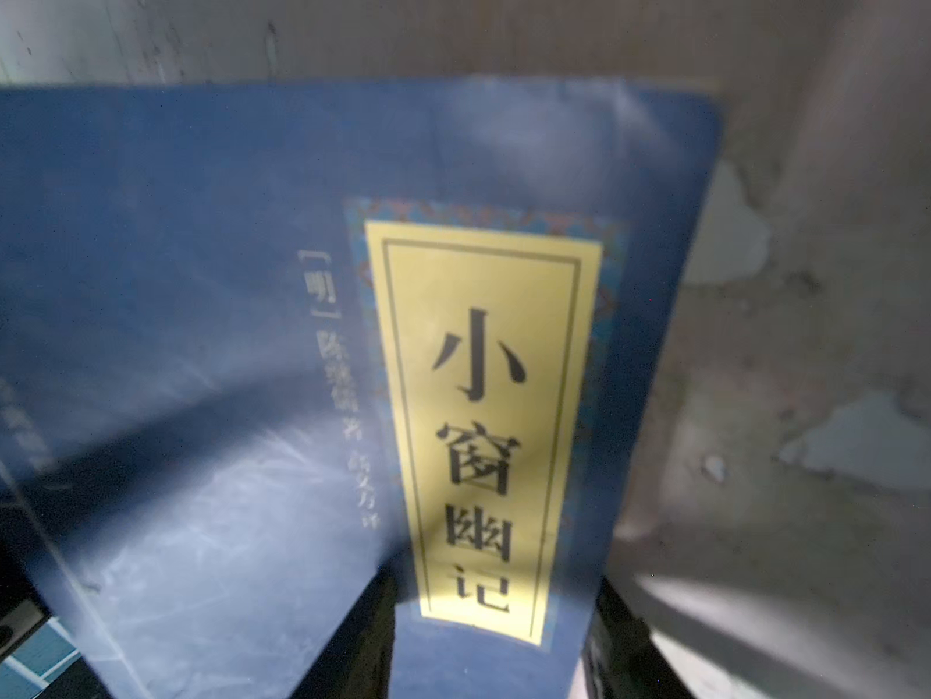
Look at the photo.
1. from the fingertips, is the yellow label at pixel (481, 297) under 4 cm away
no
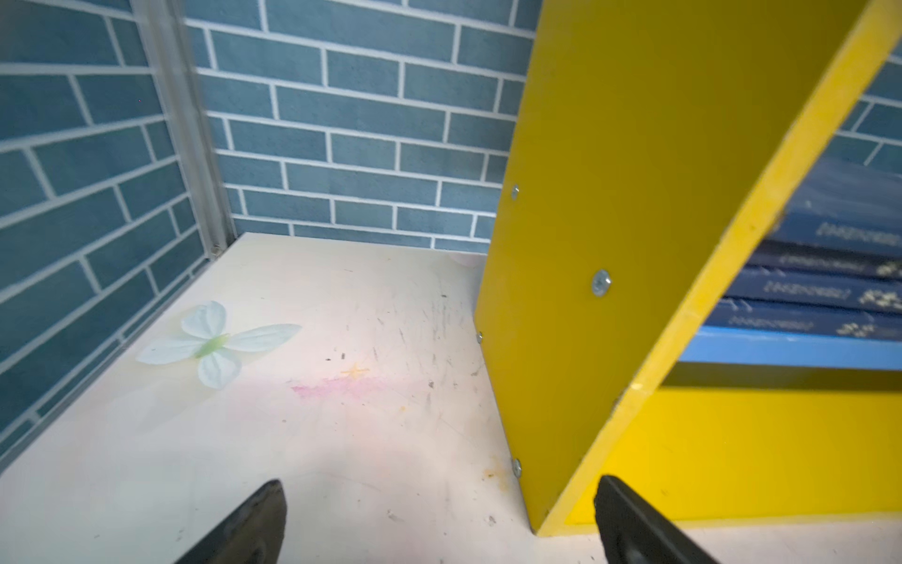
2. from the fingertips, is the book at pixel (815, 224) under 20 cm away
yes
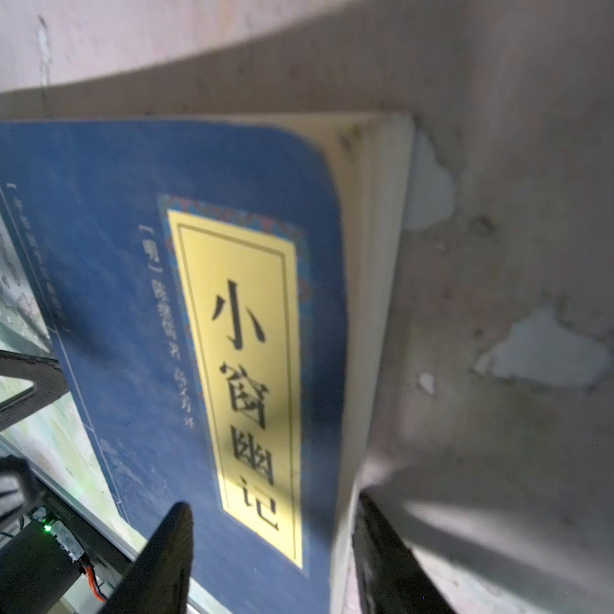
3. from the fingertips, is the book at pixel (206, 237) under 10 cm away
yes
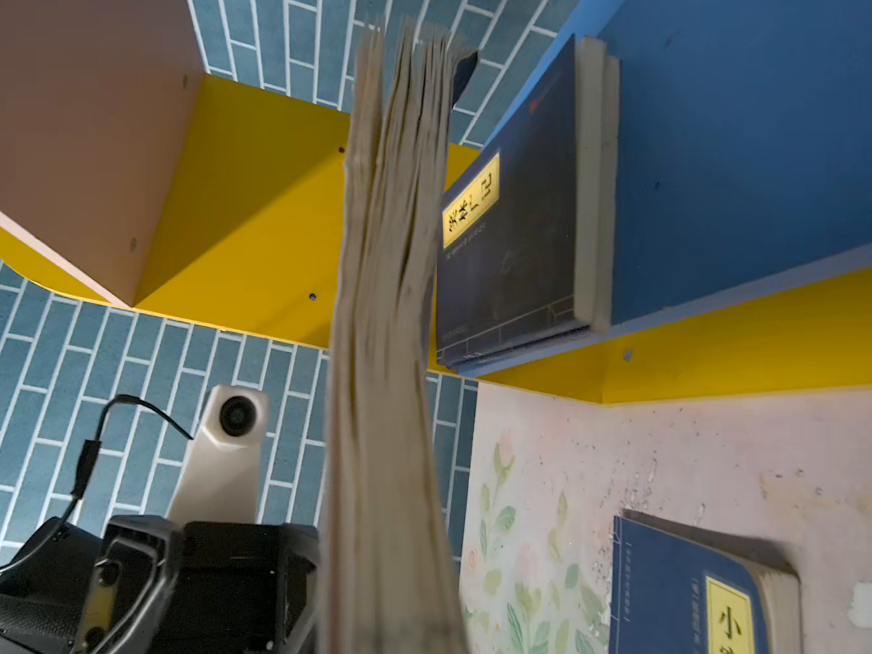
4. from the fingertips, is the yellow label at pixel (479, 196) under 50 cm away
yes
